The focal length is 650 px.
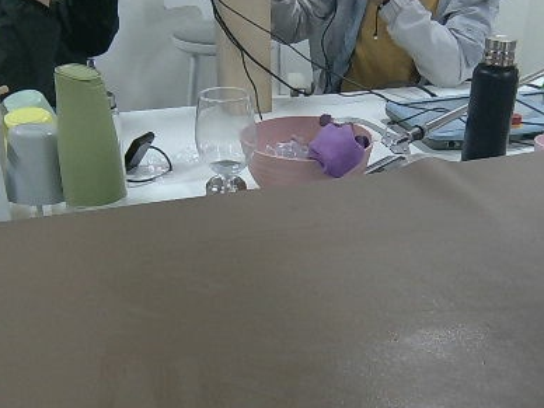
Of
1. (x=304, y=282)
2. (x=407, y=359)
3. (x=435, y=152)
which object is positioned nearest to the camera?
(x=407, y=359)

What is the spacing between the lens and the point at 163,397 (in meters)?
0.45

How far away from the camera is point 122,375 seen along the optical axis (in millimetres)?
475

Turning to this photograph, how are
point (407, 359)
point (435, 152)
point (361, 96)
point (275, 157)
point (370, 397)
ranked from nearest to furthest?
point (370, 397) < point (407, 359) < point (275, 157) < point (435, 152) < point (361, 96)

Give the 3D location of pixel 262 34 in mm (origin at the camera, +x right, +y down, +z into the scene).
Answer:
(-17, -336, 1325)

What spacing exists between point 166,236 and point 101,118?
17.1 centimetres

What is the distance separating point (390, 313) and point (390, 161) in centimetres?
53.1

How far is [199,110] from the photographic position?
2.648 feet

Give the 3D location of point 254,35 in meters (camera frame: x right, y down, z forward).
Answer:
(-0.033, -0.332, 1.319)

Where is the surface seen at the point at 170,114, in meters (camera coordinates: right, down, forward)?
(-0.207, -0.183, 1.372)

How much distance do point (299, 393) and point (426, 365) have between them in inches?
3.99

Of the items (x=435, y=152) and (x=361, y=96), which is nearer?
(x=435, y=152)

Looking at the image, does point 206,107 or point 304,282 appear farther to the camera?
point 206,107

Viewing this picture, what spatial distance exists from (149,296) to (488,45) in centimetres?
68.4

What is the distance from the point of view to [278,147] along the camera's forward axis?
0.99 m

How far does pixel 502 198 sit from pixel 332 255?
0.25 meters

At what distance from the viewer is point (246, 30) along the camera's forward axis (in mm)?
1308

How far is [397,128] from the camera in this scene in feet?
4.19

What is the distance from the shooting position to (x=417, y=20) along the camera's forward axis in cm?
148.4

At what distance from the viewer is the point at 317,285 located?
58.0cm

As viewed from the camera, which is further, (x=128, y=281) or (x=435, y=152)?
(x=435, y=152)

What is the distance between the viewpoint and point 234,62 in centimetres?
132.3

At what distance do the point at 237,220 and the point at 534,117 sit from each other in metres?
0.82
